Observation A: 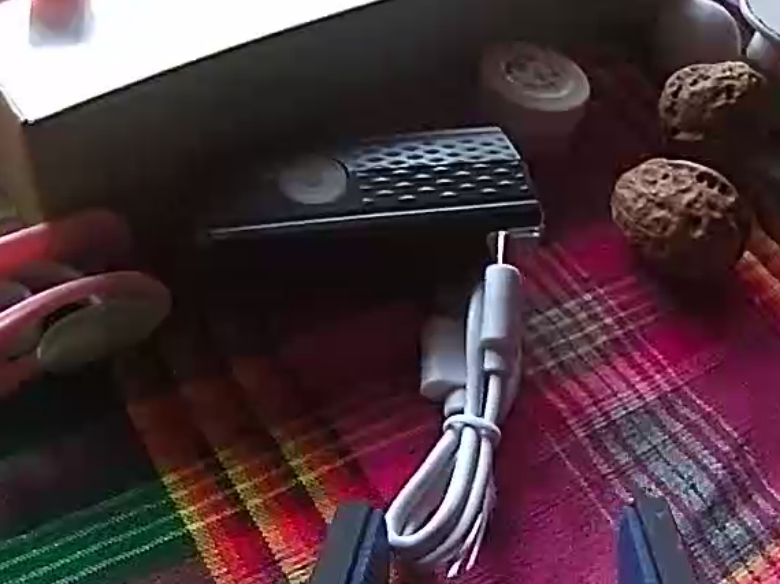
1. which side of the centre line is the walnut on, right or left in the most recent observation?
right
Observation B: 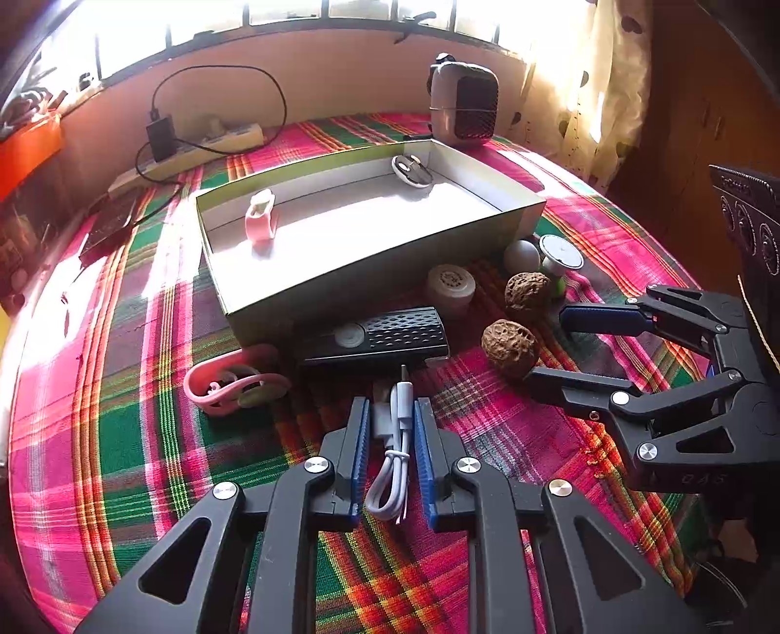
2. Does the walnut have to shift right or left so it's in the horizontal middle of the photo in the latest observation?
left
